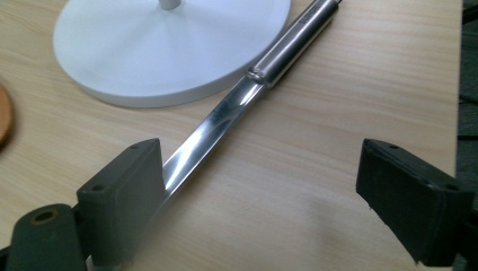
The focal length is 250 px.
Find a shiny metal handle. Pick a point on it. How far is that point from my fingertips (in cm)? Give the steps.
Where the fingertips would meet: pixel (257, 153), depth: about 11.2 cm
Shiny metal handle: pixel (270, 68), depth: about 15.6 cm
Forward = object depth - fingertip depth = 15.6 - 11.2 = 4.4 cm
Right of the fingertips: about 1.1 cm
Down from the fingertips: about -5.1 cm
Straight-line distance = sqrt(forward^2 + right^2 + down^2) = sqrt(4.4^2 + 1.1^2 + (-5.1)^2) = 6.8 cm
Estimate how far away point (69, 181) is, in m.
0.150
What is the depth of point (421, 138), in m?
0.140
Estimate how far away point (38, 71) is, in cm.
20.0
